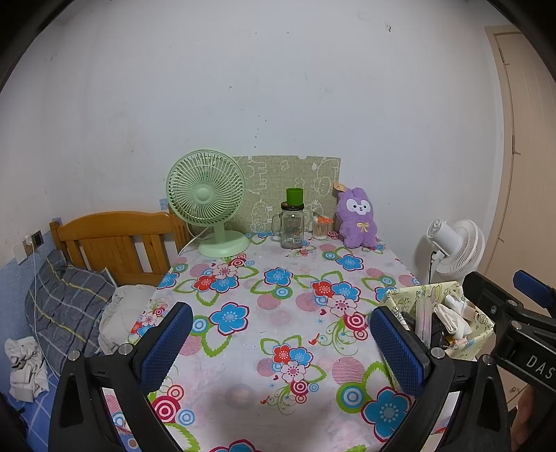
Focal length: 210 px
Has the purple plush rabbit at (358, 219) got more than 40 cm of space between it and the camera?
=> Yep
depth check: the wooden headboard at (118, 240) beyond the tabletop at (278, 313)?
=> Yep
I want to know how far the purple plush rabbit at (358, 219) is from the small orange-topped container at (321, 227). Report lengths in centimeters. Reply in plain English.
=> 12.9 cm or so.
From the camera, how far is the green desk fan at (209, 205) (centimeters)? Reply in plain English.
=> 52.2 cm or so.
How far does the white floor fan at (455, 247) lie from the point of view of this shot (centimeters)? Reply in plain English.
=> The depth is 65.7 cm.
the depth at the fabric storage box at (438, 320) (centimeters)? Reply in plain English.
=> Roughly 28.7 cm.
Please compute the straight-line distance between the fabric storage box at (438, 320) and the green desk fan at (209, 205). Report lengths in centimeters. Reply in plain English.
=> Close to 57.2 cm.
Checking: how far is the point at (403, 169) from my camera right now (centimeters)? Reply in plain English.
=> 71.8 cm or so.
